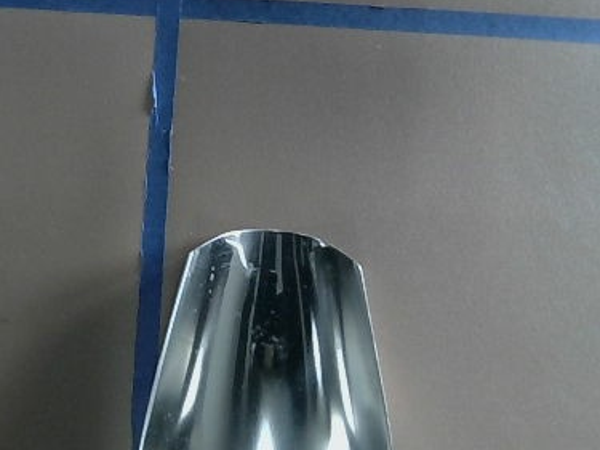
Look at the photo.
please estimate depth for the surface at x=69, y=389
A rough figure will do. Write numbers in words.

Three hundred six millimetres

Find the metal scoop and give the pixel.

x=266, y=447

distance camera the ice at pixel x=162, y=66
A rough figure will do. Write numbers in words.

Not in the image

